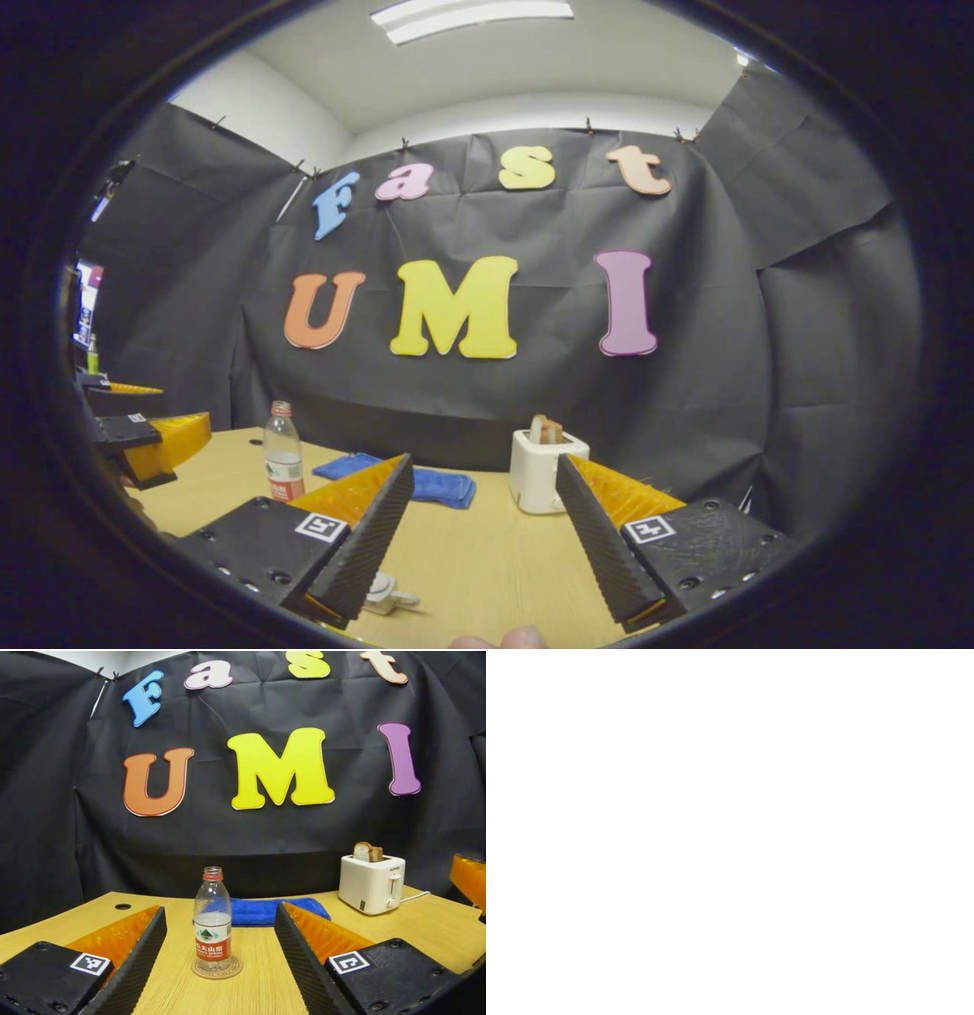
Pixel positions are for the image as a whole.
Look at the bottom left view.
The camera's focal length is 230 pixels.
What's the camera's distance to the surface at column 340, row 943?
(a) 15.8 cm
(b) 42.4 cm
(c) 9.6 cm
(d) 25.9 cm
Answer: (c)
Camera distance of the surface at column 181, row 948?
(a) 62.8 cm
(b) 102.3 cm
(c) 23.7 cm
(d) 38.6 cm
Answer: (d)
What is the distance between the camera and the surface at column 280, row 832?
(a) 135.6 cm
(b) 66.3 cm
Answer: (b)
